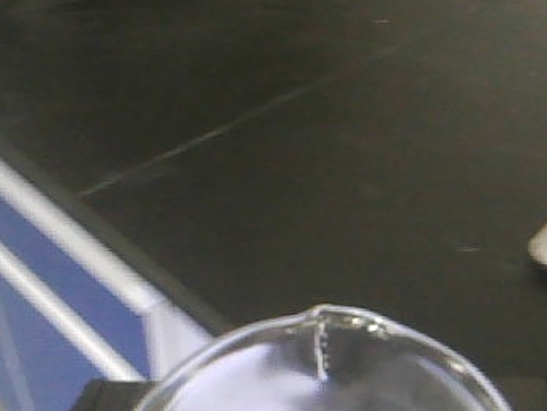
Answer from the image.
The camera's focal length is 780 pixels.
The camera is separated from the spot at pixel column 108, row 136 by 0.662 metres.
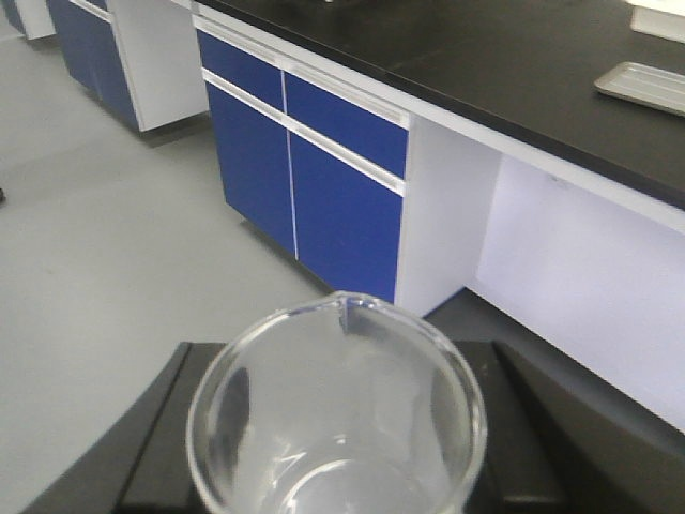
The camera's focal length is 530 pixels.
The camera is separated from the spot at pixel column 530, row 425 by 0.090 metres.
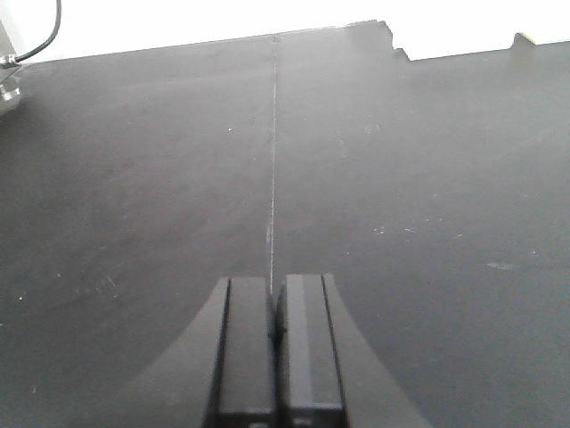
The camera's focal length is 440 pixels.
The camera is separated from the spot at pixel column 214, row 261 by 0.321 metres.
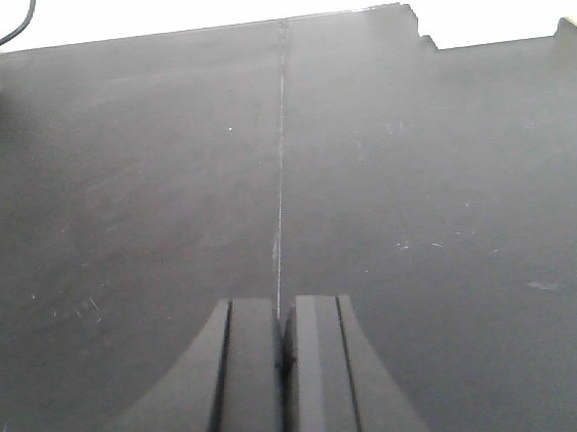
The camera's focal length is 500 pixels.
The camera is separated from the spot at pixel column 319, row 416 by 0.077 metres.
